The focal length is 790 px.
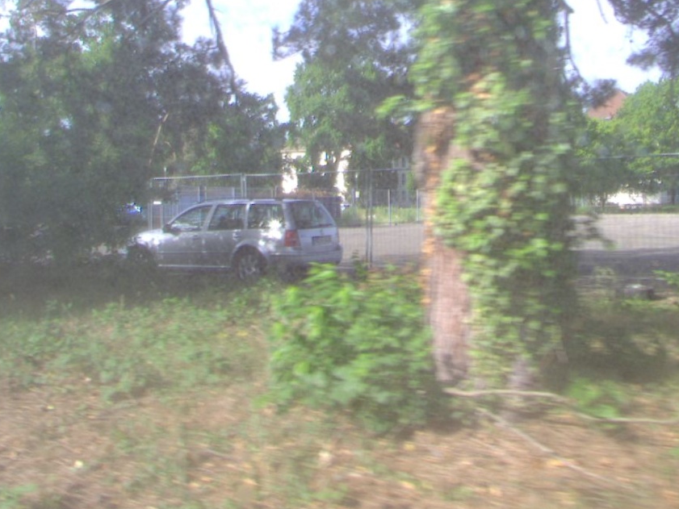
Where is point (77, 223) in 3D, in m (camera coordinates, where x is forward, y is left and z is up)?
(11.07, 3.62, 0.41)

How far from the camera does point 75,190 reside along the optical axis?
1023 centimetres

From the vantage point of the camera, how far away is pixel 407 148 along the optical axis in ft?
44.2

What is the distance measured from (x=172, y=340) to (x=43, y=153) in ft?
19.4

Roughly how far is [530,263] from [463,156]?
1.98ft

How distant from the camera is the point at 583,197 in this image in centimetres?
415

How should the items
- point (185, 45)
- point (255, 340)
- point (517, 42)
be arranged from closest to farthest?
point (517, 42)
point (255, 340)
point (185, 45)

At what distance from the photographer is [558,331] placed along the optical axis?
3918 millimetres

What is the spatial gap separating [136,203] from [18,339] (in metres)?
5.31

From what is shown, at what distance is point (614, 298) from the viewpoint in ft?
30.0

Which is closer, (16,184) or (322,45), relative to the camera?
(16,184)

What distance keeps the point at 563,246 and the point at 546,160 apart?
43cm

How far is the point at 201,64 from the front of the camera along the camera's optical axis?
11158 mm

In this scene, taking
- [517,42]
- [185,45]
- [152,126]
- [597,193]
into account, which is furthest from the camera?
[152,126]

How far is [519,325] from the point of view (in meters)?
3.86

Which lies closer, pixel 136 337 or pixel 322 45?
pixel 136 337

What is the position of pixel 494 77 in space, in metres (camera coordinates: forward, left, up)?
(3.82, -0.76, 0.83)

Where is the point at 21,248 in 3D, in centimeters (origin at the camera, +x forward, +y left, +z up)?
(1086, 429, 9)

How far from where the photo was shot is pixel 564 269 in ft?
13.2

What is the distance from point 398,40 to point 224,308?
7.67 metres

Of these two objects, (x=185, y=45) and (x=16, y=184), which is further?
(x=16, y=184)

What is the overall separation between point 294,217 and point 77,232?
3423 millimetres

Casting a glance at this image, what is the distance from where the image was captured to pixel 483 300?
3.88 metres
